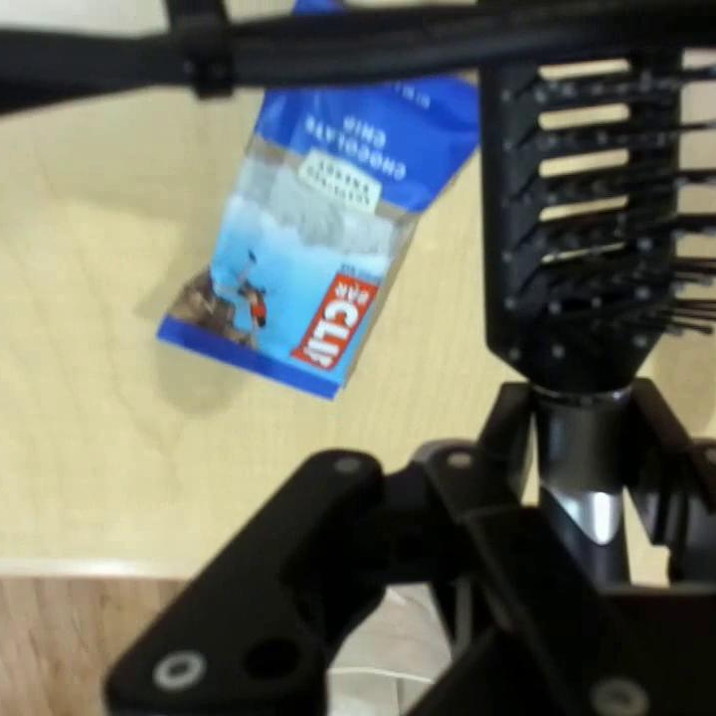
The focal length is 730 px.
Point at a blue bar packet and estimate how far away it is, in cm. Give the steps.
Location: (329, 238)
Edges: (238, 175), (406, 251)
Size in pixels = √((406 - 238)² + (251 - 175)²) = 184 px
Actual size ≈ 6.6 cm
Depth = focal length × actual size / size in pixels = 730 × 6.6 / 184 = 26.2 cm
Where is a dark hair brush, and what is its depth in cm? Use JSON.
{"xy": [573, 348], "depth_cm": 14.5}
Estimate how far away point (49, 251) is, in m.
0.28
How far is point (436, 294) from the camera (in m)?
0.30
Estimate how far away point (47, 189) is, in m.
0.27
